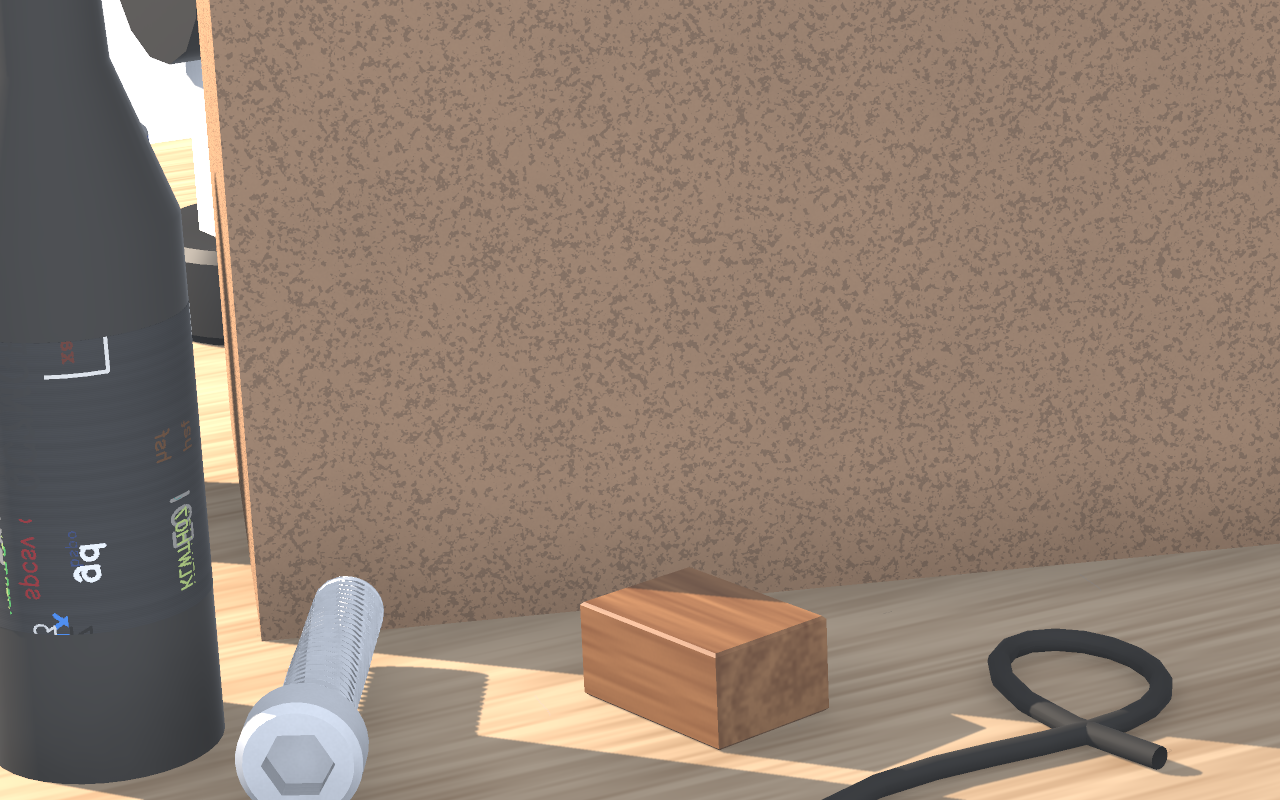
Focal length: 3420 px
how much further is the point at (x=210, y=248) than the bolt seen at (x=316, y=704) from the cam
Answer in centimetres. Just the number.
40.0
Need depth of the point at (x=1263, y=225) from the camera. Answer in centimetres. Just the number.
95.3
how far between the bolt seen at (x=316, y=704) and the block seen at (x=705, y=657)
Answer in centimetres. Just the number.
10.0
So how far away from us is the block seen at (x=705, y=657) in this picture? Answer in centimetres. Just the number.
85.1
